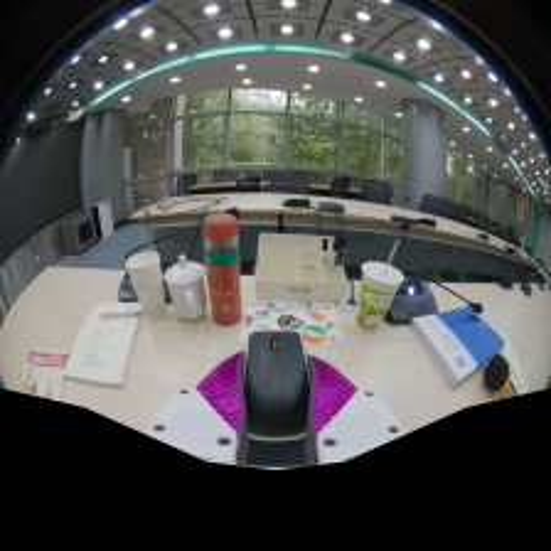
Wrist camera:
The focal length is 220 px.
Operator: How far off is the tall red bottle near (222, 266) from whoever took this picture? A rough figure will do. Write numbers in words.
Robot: Thirty-eight centimetres.
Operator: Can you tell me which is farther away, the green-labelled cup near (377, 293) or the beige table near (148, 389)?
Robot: The green-labelled cup.
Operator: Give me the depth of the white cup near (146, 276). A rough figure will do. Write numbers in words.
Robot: Thirty-eight centimetres.
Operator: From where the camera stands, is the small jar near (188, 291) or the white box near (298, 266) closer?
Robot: The small jar.
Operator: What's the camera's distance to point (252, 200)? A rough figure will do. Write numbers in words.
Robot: One hundred eighty centimetres.
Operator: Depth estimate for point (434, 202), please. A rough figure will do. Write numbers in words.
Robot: Two hundred sixty-one centimetres.
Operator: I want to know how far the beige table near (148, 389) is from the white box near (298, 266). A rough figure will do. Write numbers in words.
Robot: Forty-four centimetres.
